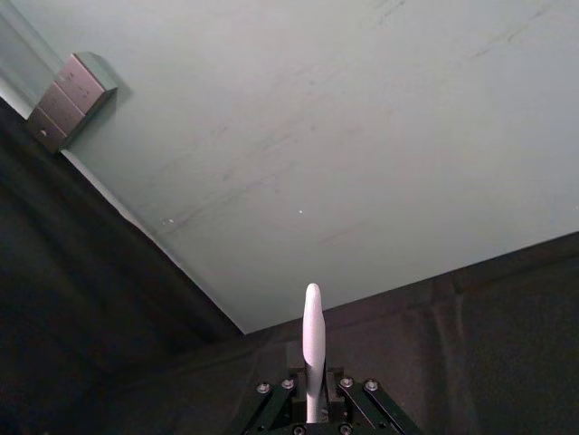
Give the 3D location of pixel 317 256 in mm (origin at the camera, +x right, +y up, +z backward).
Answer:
(68, -93, -860)

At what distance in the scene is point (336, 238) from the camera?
2.682 ft

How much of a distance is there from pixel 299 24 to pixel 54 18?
0.507m

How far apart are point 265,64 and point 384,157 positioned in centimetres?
28.2

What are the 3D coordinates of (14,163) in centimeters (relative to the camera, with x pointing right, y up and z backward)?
(-64.1, 12.8, -82.6)

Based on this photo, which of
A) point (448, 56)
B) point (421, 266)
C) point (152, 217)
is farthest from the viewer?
point (152, 217)

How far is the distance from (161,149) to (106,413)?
1.827ft

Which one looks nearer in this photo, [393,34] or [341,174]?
[393,34]

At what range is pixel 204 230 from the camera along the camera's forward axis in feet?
2.999

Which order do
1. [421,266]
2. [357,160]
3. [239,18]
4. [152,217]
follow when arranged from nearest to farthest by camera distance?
[239,18], [357,160], [421,266], [152,217]

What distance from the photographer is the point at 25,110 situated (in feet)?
2.744

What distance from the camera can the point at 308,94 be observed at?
663 millimetres

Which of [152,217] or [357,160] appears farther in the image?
[152,217]

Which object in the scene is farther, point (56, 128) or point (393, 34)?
point (56, 128)

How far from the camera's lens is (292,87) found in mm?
663

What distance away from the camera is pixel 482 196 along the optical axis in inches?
26.70

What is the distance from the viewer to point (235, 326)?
106.5 cm

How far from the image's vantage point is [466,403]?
28.9 cm

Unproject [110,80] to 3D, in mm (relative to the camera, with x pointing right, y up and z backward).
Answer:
(-374, 290, -743)

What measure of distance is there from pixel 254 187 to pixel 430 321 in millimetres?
515

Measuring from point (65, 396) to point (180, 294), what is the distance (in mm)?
342

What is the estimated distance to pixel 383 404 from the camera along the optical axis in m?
0.123

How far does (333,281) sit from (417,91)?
479 mm
